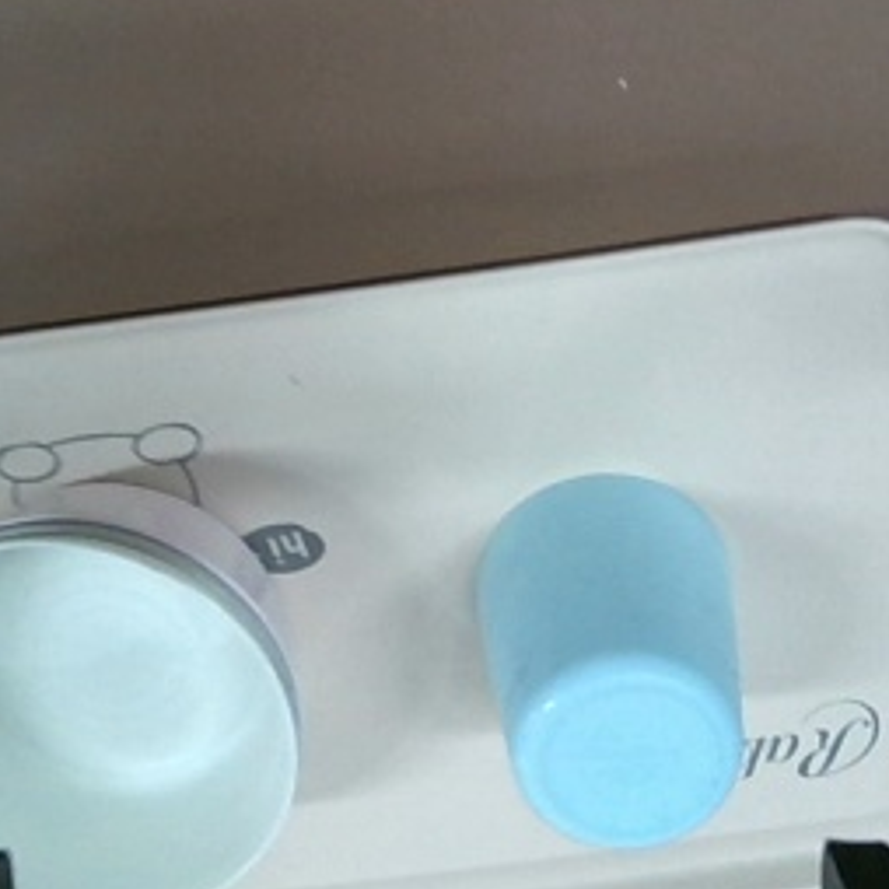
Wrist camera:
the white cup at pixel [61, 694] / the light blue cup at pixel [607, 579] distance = 16.8 centimetres
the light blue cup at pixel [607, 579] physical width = 6.1 centimetres
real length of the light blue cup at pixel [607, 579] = 10.0 centimetres
